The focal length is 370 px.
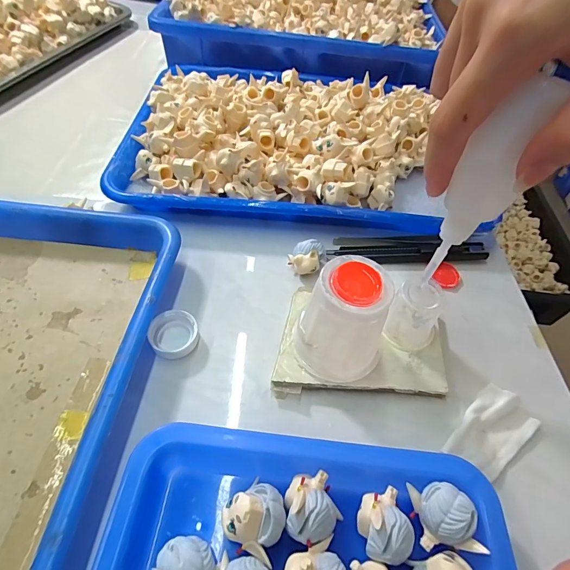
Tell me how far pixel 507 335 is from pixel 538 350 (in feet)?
0.070

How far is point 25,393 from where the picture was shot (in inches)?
8.17

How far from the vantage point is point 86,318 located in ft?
0.793

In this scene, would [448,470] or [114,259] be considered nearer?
[448,470]

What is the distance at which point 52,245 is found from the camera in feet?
0.896

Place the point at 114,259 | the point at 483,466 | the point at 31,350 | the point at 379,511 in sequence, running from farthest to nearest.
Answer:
the point at 114,259 → the point at 31,350 → the point at 483,466 → the point at 379,511

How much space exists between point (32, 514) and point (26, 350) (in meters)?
0.093

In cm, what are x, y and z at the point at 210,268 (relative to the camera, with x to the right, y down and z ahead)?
(-5.7, -1.2, 28.1)

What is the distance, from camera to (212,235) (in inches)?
11.97

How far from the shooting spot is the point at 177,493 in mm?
183

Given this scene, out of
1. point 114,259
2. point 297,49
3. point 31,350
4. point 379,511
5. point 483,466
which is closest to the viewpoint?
point 379,511

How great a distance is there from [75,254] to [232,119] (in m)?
0.182

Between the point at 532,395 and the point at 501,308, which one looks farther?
the point at 501,308

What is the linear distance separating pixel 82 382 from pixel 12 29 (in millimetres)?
468

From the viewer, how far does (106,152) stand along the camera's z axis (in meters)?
0.364

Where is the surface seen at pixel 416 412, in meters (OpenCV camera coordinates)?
(0.080, 0.078, 0.222)

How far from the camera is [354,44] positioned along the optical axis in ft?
1.405

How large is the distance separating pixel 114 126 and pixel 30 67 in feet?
0.475

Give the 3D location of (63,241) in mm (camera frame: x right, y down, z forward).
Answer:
(-166, -32, 274)

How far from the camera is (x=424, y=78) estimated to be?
1.487 ft

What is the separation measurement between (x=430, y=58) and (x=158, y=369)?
459 mm

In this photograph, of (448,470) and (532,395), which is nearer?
(448,470)

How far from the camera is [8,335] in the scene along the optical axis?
229 millimetres
